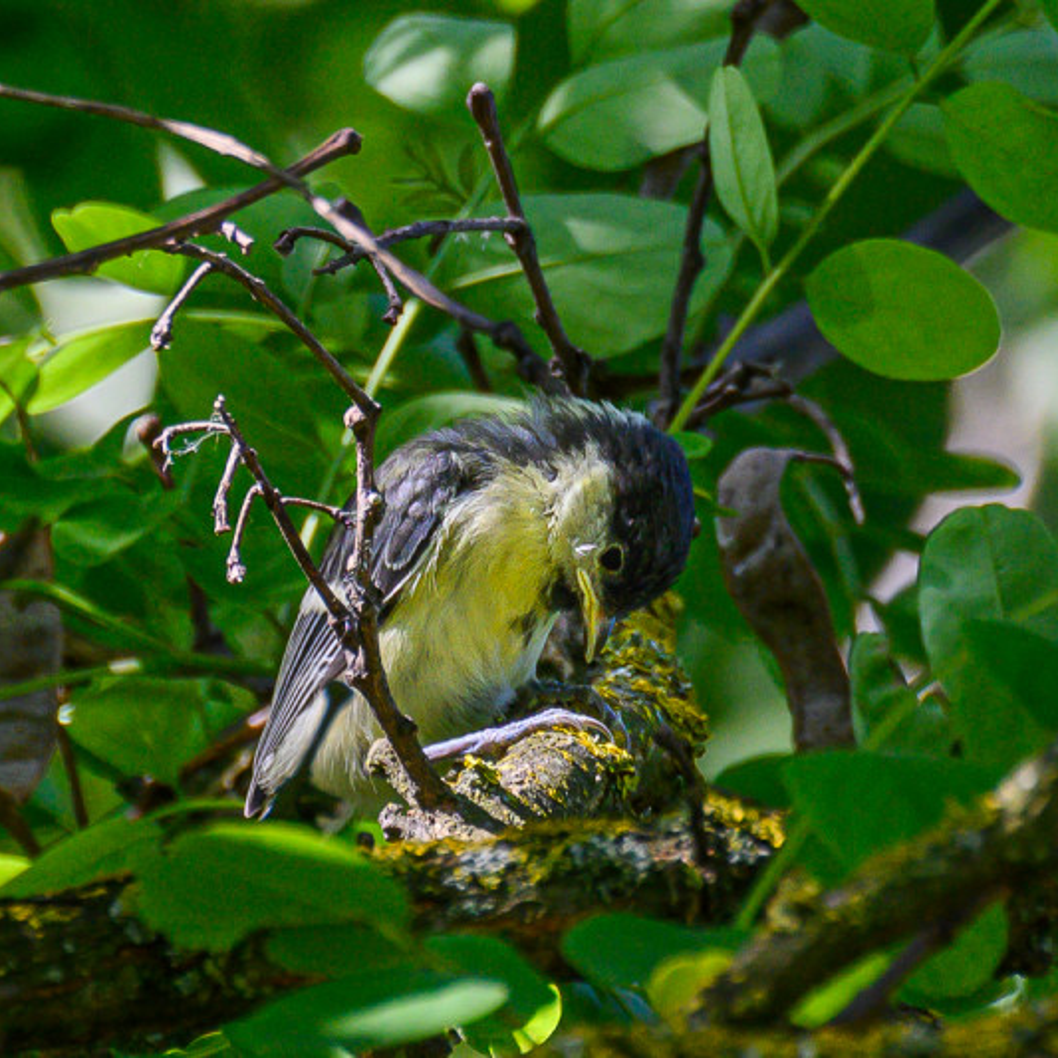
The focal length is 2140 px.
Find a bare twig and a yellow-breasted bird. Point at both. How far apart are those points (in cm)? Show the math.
Bare twig: at (525, 243), depth ≈ 28.7 cm
Yellow-breasted bird: at (483, 578), depth ≈ 36.8 cm
Offset across the image ≈ 4.9 cm
Depth offset = 36.8 - 28.7 = 8.1 cm
Distance = sqrt(offset across the image^2 + depth offset^2) = sqrt(4.9^2 + 8.1^2) = 9.5 cm
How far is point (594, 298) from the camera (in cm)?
31.3
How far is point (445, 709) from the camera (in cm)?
36.6
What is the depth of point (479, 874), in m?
0.250
